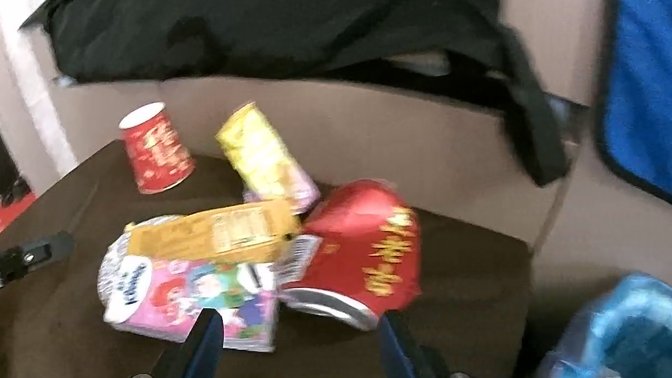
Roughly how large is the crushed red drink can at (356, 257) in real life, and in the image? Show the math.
Physical size ≈ 8.4 cm
Opposite edges: (304, 223), (415, 297)
Size in the image = sqrt((415 - 304)^2 + (297 - 223)^2) = 133 px
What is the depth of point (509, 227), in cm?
24.4
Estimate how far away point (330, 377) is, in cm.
18.5
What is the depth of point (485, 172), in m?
0.229
